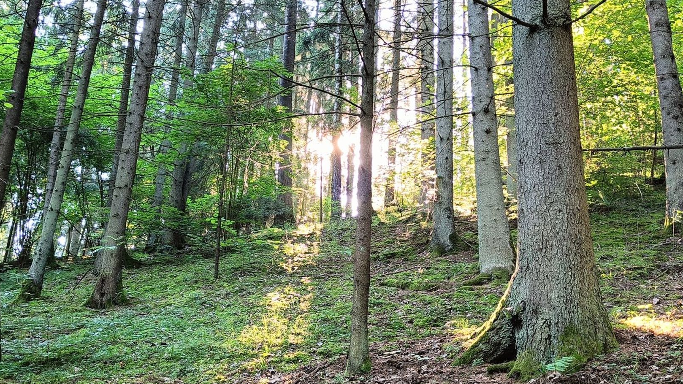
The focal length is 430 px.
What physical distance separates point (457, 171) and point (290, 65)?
6790 millimetres

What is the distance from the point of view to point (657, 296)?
5.06 metres

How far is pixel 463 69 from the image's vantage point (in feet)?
46.2

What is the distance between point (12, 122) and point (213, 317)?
4.12m

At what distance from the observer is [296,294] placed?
26.8 ft

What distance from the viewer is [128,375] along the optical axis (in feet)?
16.5

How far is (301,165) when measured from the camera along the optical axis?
15.2m

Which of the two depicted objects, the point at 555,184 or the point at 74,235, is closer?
the point at 555,184

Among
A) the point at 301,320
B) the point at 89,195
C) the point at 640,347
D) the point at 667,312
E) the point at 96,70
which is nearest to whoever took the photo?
the point at 640,347

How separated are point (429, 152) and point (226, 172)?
5.26 meters

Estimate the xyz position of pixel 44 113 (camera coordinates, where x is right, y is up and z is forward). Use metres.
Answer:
(-8.35, 2.20, 12.05)

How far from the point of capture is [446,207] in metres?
9.49

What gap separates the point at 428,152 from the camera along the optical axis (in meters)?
11.3

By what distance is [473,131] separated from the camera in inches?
298

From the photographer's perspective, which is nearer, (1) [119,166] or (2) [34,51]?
(1) [119,166]

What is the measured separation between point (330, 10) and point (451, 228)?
5.93m

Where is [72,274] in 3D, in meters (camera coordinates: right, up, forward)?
(-7.43, -2.28, 11.87)

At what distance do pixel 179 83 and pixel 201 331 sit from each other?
6.93 metres

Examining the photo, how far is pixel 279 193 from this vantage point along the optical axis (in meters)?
13.3

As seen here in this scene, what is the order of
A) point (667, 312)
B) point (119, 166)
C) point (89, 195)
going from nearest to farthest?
1. point (667, 312)
2. point (119, 166)
3. point (89, 195)

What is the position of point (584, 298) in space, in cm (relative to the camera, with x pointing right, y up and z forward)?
(189, -83, 337)

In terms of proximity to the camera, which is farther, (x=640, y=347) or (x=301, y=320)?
(x=301, y=320)

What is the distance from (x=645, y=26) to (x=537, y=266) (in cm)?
940
